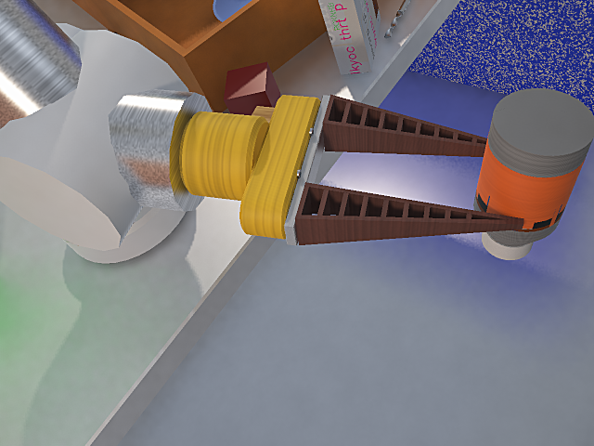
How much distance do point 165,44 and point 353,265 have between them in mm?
773

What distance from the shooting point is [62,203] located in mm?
348

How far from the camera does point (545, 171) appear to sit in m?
0.286

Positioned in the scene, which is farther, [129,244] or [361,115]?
[129,244]

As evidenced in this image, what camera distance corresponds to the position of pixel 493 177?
0.309 metres

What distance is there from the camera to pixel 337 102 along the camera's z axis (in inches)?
14.73

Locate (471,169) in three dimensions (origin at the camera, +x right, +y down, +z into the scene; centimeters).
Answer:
(37.8, -11.5, 129.7)

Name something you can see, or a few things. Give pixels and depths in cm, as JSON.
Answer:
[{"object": "bottle", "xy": [532, 165], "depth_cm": 28.5}]

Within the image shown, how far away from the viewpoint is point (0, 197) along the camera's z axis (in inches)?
14.93

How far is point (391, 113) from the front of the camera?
0.364m

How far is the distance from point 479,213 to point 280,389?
2.902 ft

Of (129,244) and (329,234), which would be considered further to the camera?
(129,244)

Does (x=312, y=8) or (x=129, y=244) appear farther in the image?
(x=312, y=8)

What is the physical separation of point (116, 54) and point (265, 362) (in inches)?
35.28

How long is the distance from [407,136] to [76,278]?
32.0 centimetres

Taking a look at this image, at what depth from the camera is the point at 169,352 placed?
1.499 feet

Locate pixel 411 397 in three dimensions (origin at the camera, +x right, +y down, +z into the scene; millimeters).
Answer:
(201, 305, 1053)

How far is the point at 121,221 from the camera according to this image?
0.355 m
